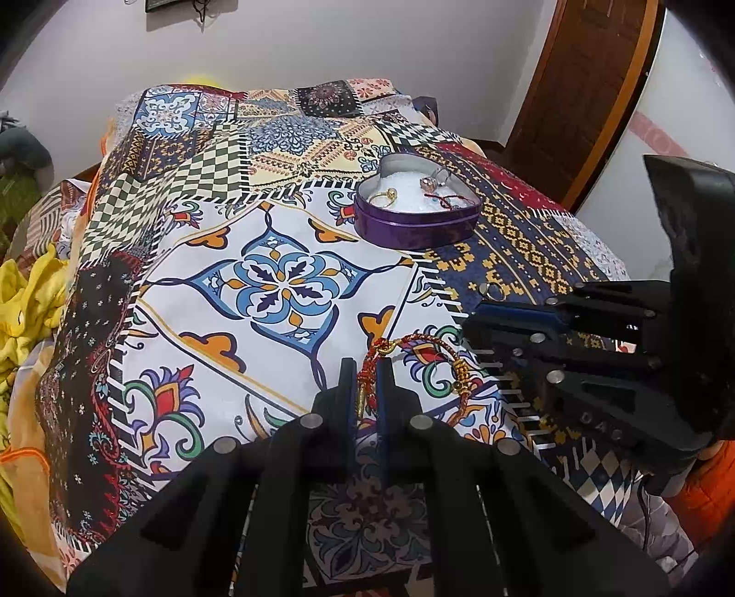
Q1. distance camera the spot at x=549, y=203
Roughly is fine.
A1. 0.29 m

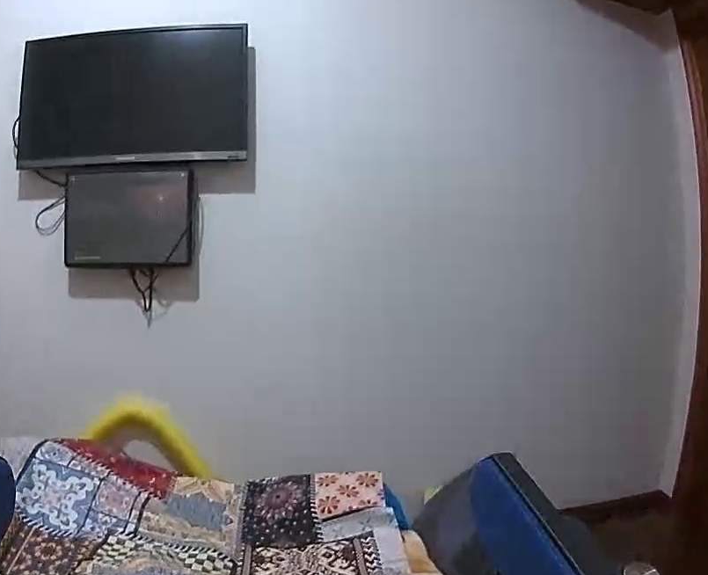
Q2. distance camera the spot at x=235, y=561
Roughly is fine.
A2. 0.76 m

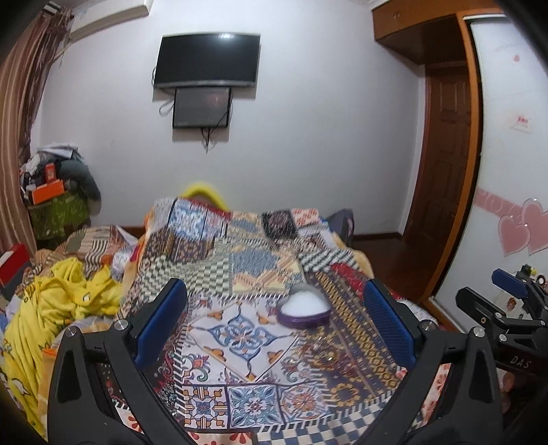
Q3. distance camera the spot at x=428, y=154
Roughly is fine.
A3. 1.62 m

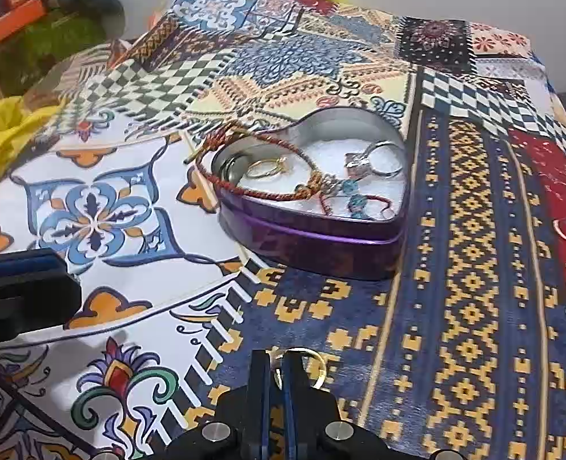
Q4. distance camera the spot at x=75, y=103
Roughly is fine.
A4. 0.39 m

